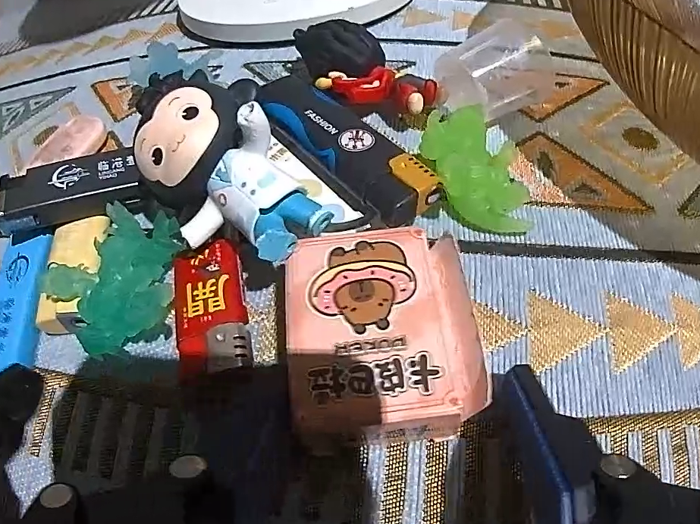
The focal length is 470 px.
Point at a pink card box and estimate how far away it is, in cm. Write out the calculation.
Pixel: (382, 333)
Edges: (286, 346), (477, 326)
Size in pixels = sqrt((477 - 286)^2 + (346 - 326)^2) = 192 px
True size: about 4.8 cm
Distance from the camera = focal length * true size / size in pixels = 470 * 4.8 / 192 = 11.8 cm
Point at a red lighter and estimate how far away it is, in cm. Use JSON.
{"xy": [209, 306], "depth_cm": 12.8}
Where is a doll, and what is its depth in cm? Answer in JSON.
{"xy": [193, 151], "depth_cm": 12.0}
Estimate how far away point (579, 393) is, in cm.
12.4
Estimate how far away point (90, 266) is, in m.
0.14
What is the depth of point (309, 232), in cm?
12.8
